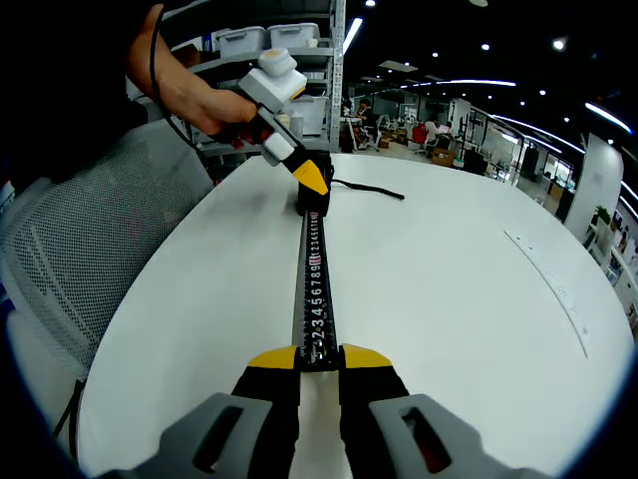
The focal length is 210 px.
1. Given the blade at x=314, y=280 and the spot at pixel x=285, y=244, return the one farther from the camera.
The spot at pixel x=285, y=244 is the more distant one.
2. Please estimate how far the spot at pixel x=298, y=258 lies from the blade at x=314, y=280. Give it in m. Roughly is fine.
approx 0.05 m
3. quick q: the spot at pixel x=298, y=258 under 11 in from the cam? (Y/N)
Y
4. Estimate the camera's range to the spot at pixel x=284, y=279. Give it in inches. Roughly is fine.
8 in.
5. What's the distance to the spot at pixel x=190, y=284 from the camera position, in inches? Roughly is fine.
Its depth is about 7 in.
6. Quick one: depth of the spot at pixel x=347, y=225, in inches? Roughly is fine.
The camera is 11 in from the spot at pixel x=347, y=225.
